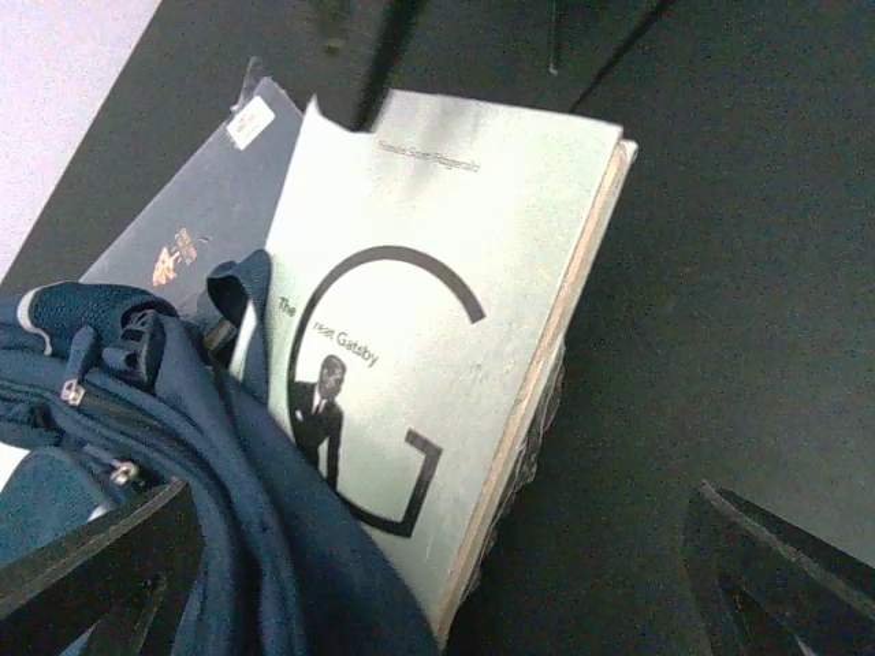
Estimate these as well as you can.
Operator: Suppose you stand behind the camera facing the same way. Which shoulder, left or right, is the barcode sticker at pixel [256, 115] farther from? Return JSON.
Robot: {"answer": "right"}
Operator: In a left-right mirrored copy of this photo, which side shows the barcode sticker at pixel [256, 115], left or right? Return JSON.
Robot: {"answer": "right"}
Operator: Which side edge of the frame is the bag at pixel [116, 399] farthest from: right or left? Return JSON.
Robot: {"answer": "right"}
